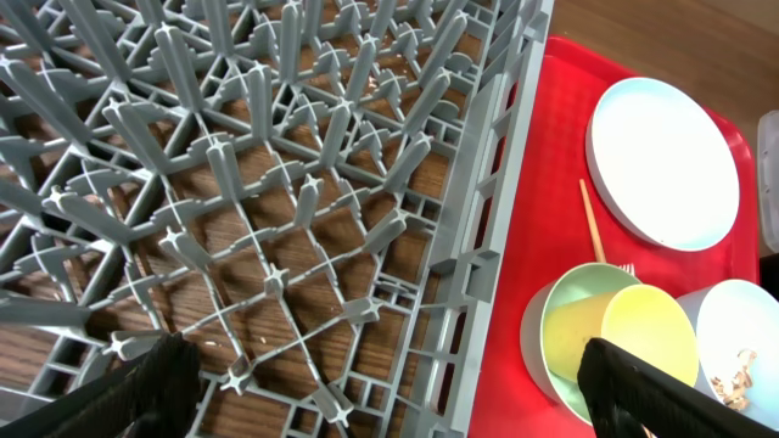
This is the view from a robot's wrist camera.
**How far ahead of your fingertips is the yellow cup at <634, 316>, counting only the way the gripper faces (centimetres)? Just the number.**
14.2

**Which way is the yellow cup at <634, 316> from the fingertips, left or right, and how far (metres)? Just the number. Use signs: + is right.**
0.168

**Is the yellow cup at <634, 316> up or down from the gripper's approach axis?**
down

